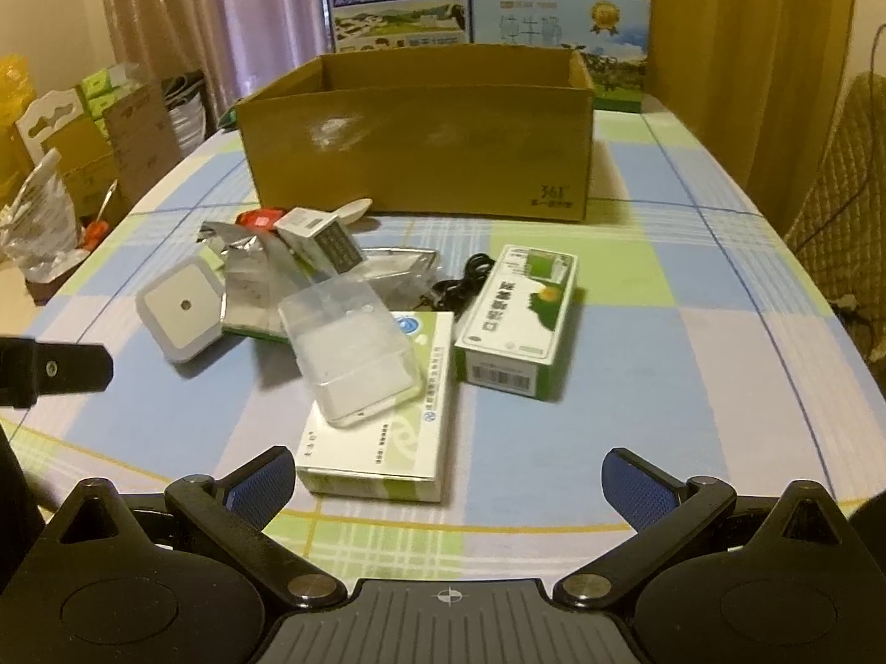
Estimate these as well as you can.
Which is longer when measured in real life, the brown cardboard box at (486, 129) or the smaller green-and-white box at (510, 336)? The brown cardboard box.
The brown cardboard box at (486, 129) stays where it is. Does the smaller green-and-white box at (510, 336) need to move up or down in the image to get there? Up.
